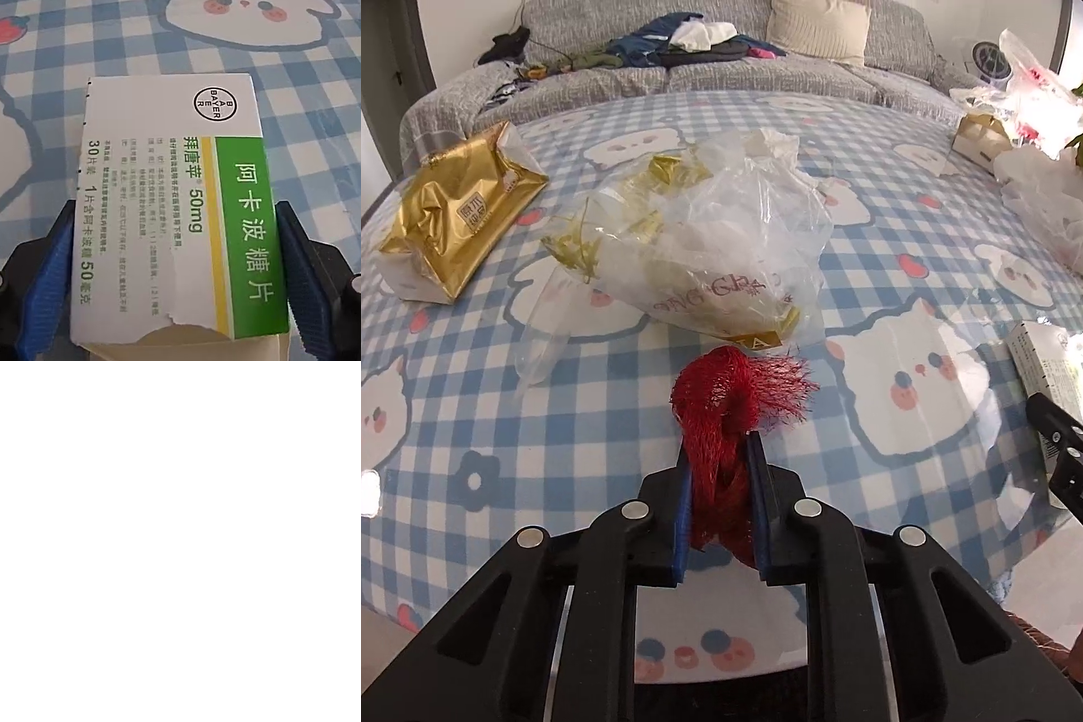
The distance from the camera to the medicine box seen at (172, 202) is 4.3 inches.
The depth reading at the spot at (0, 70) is 6.4 inches.
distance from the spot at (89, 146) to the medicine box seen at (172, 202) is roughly 1.3 inches
